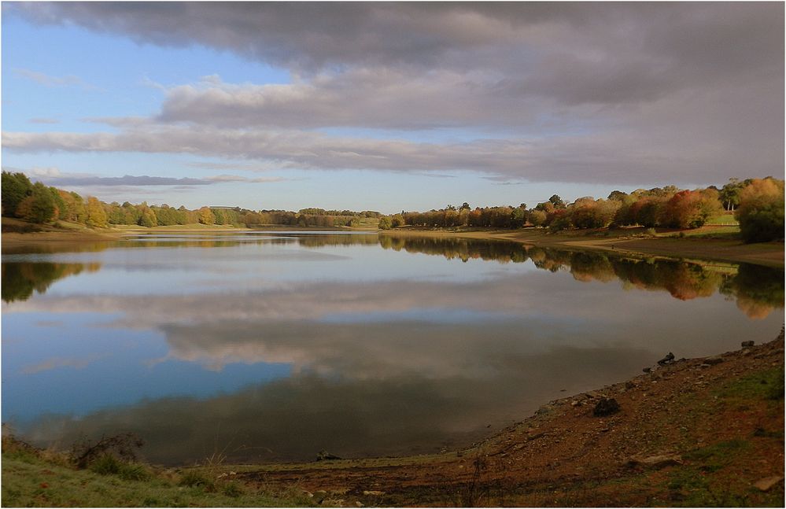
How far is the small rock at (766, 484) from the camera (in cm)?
610.9
